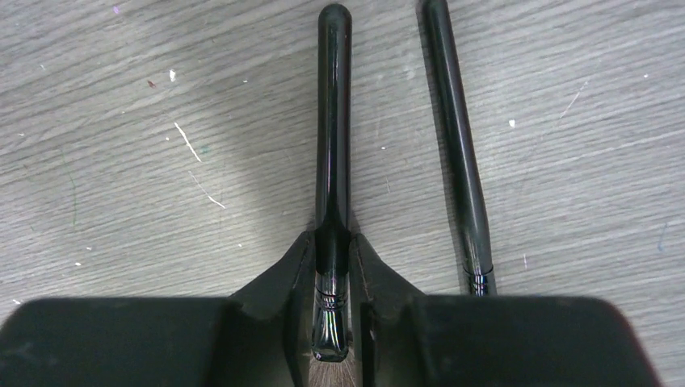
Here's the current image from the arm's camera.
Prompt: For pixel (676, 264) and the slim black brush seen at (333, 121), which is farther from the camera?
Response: pixel (676, 264)

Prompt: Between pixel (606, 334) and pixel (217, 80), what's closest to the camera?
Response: pixel (606, 334)

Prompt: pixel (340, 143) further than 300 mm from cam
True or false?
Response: false

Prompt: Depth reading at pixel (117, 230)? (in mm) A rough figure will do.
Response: 153 mm

